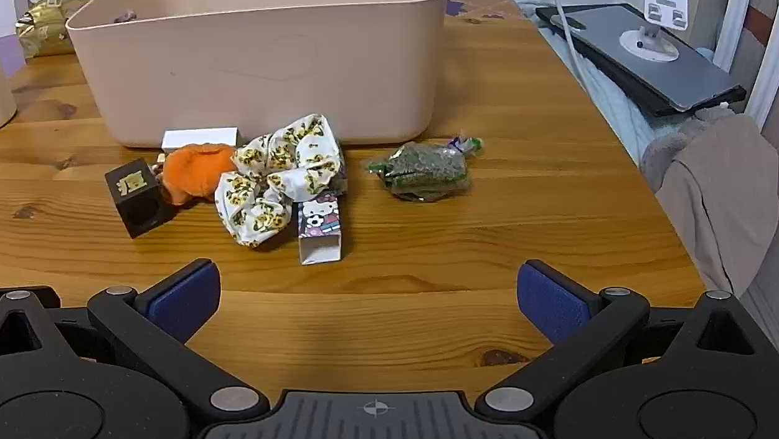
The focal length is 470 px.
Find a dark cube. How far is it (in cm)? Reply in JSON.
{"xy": [139, 199], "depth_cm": 26.7}
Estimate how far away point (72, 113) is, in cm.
40.9
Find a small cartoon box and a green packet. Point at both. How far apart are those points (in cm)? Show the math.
Small cartoon box: at (319, 228), depth ≈ 25.3 cm
Green packet: at (421, 173), depth ≈ 28.9 cm
Gap in the image plane ≈ 6.6 cm
Depth gap = 28.9 - 25.3 = 3.6 cm
Distance = √(gap in the image plane² + depth gap²) = √(6.6² + 3.6²) = 7.5 cm
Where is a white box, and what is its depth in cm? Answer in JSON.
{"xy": [200, 138], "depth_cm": 31.3}
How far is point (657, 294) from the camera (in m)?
0.231
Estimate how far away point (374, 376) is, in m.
0.204
